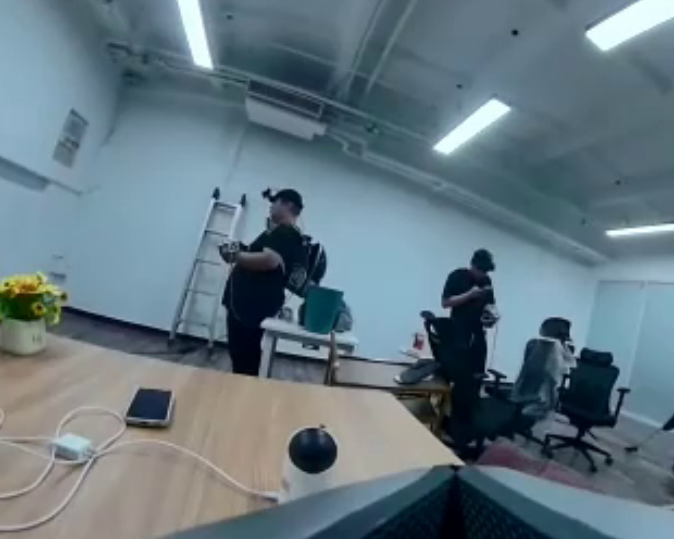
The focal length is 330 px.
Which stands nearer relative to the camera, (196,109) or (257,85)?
(257,85)

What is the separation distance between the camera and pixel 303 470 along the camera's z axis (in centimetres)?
38.5

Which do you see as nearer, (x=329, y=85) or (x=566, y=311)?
(x=329, y=85)

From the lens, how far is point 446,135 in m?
3.219

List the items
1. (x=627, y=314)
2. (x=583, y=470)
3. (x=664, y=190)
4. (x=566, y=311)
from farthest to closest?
(x=566, y=311) > (x=627, y=314) > (x=664, y=190) > (x=583, y=470)

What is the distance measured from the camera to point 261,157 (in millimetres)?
4436

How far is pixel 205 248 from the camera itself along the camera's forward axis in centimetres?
423.8

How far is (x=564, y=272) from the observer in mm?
4954

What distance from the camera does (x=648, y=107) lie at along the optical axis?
2.359 meters

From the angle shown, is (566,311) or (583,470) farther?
(566,311)

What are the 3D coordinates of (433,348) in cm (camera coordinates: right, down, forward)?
(58.9, 49.9, 196.0)

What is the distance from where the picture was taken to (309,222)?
4.443 m

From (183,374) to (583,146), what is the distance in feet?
16.268

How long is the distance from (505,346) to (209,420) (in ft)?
16.616

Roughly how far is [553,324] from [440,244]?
260.2 centimetres

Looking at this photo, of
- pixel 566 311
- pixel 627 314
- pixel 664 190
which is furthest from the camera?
pixel 566 311

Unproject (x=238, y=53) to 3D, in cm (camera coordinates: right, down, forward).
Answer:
(-129.6, -253.1, 376.5)

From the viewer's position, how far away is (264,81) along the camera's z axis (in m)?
3.442

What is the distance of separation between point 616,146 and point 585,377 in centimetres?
314.5

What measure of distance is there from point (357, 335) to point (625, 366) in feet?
14.425

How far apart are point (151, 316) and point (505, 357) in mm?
5064

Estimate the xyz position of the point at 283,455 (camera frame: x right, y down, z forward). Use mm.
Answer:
(-107, 313, 535)

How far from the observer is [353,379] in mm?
1596
